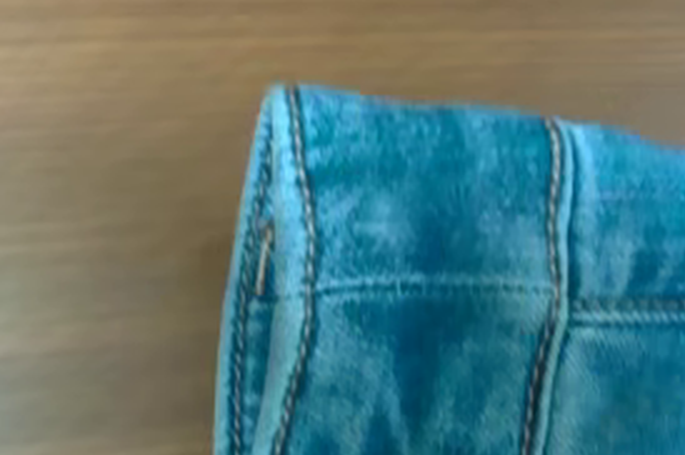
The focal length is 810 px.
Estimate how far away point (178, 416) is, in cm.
13.3
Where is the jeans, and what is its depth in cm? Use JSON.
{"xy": [648, 391], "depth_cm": 14.1}
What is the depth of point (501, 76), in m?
0.152
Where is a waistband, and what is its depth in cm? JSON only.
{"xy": [438, 201], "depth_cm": 13.4}
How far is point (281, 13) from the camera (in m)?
0.143
